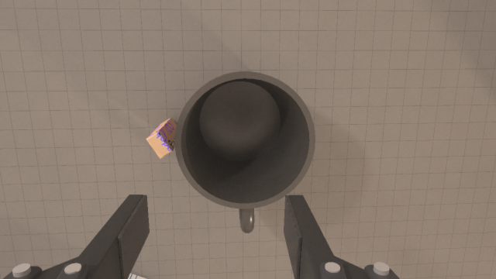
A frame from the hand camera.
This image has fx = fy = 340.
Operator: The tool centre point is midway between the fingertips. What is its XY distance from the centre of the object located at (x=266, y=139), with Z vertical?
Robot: 0.03 m
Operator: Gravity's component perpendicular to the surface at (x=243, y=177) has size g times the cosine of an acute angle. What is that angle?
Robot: 84°
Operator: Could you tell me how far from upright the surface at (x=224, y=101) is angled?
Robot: 90°
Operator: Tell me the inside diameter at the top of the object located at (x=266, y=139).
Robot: 0.08 m
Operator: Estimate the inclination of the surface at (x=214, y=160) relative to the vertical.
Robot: 9°
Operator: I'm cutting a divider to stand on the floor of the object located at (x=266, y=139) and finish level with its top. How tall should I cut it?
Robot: 0.07 m
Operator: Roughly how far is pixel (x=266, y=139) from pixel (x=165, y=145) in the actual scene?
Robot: 0.09 m
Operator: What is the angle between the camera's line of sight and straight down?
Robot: 14°
